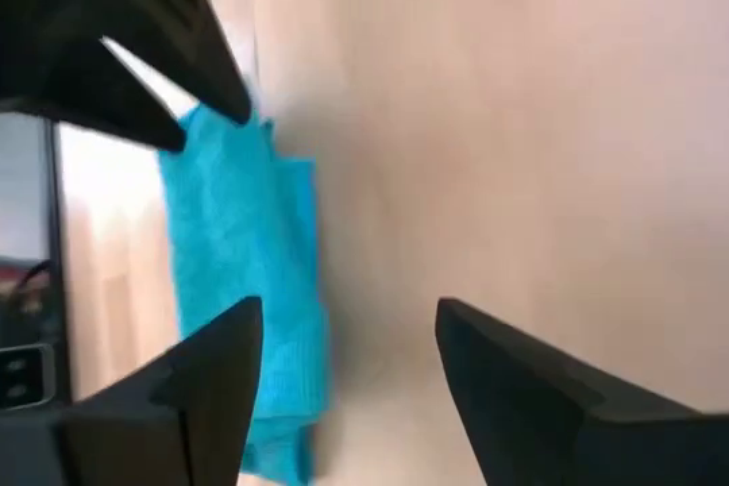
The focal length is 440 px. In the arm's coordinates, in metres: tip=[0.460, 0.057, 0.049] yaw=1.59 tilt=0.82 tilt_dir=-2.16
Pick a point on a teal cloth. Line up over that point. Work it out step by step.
Teal cloth: at (239, 189)
Going straight down, the gripper lands at: (454, 308)
Error right in the picture ≈ -0.075 m
Error up in the picture ≈ 0.045 m
Picture right, in the arm's axes = (cos(yaw), sin(yaw)) = (cos(1.59), sin(1.59)) = (-0.019, 1.000)
Picture up, in the arm's axes = (-sin(yaw), cos(yaw)) = (-1.000, -0.019)
Move = error right × picture right + error up × picture up = -0.075 × (-0.019, 1.000) + 0.045 × (-1.000, -0.019) = (-0.044, -0.076) m
Target = tip + move = (0.460, 0.057) + (-0.044, -0.076) = (0.416, -0.019) m
Distance to move = √((-0.044)² + (-0.076)²) = 0.088 m
Lined up before the move (within 0.02 m)? 0.088 ≥ 0.02, so no
